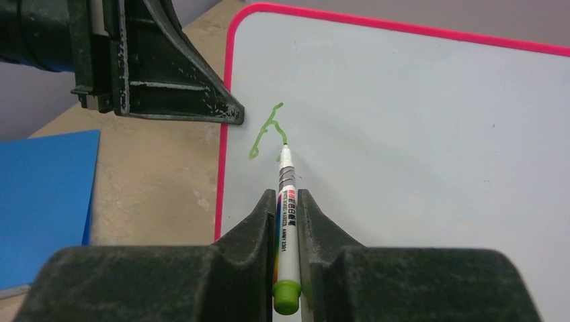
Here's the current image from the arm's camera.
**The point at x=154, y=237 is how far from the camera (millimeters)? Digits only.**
368

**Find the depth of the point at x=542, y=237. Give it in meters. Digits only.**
0.25

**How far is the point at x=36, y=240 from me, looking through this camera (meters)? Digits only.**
0.34

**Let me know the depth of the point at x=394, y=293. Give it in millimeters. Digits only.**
32

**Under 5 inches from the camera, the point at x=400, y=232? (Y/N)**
N

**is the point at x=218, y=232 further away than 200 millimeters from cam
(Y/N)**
Y

